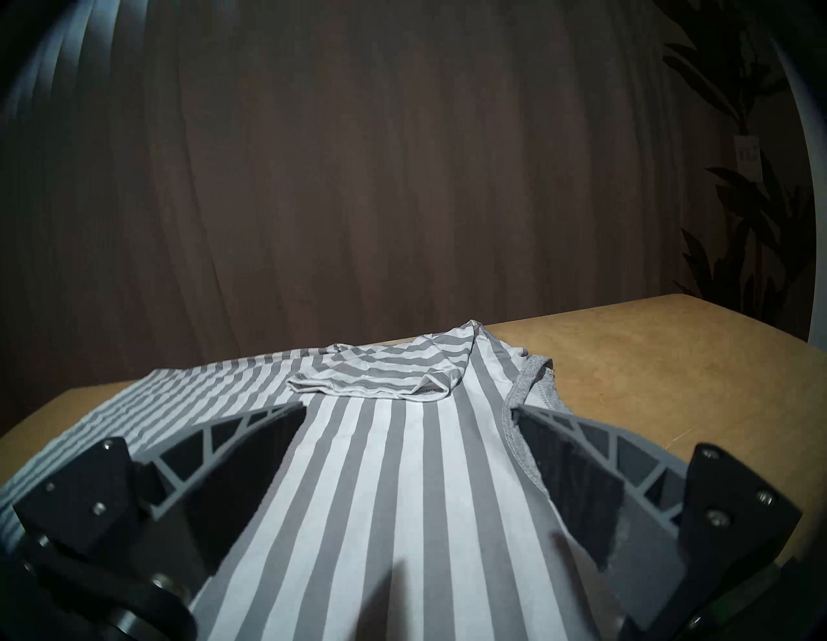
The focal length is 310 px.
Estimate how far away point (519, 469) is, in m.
0.198
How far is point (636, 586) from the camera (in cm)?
4.8
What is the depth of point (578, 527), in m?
0.070
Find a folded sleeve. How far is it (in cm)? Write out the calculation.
Location: (388, 370)
Opposite edges: (292, 389), (468, 358)
Span in pixels = √((468 - 292)² + (389 - 358)²) = 179 px
Real span ≈ 21.4 cm
Depth = focal length × real span / span in pixels = 310 × 21.4 / 179 = 37.1 cm
